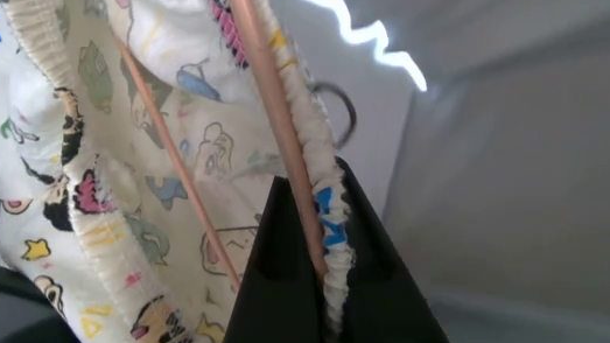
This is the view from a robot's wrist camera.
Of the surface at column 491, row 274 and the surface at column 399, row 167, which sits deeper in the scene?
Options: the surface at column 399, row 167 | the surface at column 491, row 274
the surface at column 399, row 167
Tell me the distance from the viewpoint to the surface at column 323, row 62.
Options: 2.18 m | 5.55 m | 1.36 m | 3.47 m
1.36 m
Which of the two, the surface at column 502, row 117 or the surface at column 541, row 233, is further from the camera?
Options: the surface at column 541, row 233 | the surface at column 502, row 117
the surface at column 502, row 117
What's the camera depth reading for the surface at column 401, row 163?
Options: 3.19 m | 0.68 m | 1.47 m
1.47 m
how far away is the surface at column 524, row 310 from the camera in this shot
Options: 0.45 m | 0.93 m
0.93 m
